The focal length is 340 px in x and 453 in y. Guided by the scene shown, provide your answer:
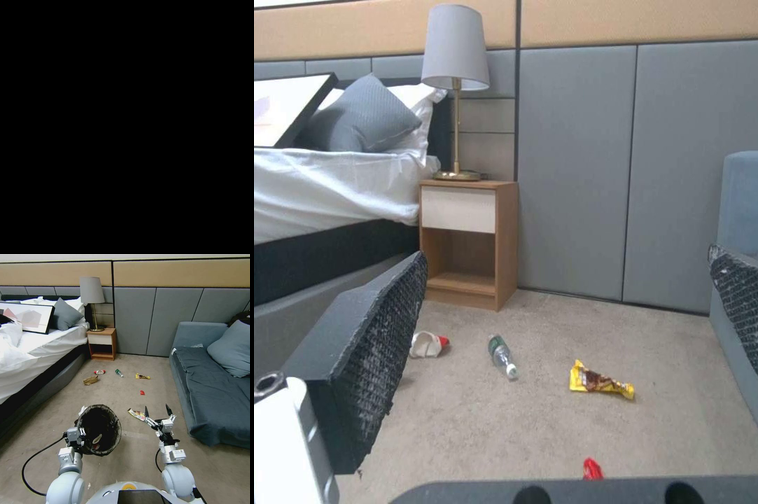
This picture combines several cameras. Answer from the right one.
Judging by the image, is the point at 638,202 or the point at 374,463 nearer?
the point at 374,463

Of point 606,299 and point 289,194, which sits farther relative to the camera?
point 606,299

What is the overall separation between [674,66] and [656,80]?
8.5 cm

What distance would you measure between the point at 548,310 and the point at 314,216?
0.91m

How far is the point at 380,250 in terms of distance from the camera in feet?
4.58

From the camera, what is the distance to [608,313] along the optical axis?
4.745ft

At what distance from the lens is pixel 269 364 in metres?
1.01

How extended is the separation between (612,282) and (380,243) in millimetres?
1011

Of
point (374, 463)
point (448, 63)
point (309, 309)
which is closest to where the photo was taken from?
point (374, 463)

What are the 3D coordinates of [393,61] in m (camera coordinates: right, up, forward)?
(-0.634, 0.810, 2.005)

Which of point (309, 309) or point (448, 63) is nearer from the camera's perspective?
point (309, 309)

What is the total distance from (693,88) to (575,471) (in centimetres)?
125.5

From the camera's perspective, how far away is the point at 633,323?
4.507 feet

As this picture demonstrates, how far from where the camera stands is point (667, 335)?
1.27m

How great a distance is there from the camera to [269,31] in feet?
7.57

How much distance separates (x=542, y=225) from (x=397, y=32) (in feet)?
3.87

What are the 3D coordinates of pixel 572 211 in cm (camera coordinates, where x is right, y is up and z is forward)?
(31.8, 14.3, 160.2)

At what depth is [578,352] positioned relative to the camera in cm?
118.5

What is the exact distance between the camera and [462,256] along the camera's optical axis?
5.745 ft

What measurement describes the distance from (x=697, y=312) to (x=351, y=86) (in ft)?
5.75

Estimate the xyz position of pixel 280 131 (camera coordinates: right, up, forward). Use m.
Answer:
(-0.827, 0.335, 1.346)

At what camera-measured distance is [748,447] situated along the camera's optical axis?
2.544ft

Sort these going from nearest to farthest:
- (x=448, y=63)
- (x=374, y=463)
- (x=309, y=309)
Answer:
(x=374, y=463) < (x=309, y=309) < (x=448, y=63)
